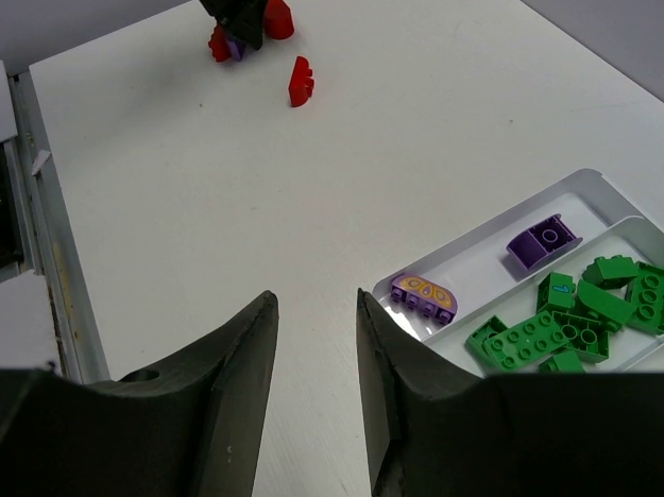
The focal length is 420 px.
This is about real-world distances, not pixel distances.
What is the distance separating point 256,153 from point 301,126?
2.68 inches

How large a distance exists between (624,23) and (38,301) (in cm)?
75.2

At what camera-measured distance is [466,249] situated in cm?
43.0

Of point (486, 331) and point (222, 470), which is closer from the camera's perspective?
point (222, 470)

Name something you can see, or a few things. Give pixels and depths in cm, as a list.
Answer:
- tray (477,264): 42.1 cm
- purple arched brick (543,240): 38.3 cm
- small red brick (301,81): 53.7 cm

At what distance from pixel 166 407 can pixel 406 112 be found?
533 millimetres

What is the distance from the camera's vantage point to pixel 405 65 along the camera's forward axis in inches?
22.61

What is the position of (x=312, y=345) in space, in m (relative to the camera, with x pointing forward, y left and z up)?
(0.400, 0.018, -0.094)

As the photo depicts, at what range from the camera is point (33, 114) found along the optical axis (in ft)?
2.024

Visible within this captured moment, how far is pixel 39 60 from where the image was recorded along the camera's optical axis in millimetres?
697

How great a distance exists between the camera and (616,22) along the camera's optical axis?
20.08 inches

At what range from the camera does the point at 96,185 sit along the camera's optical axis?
52.6 cm

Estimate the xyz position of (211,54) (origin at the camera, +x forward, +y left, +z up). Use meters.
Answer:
(0.628, 0.181, 0.292)

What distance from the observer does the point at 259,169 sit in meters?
0.512

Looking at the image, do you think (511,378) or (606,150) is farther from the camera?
(606,150)

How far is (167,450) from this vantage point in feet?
0.183

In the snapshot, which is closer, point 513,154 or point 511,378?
point 511,378

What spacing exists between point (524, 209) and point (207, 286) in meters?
0.342
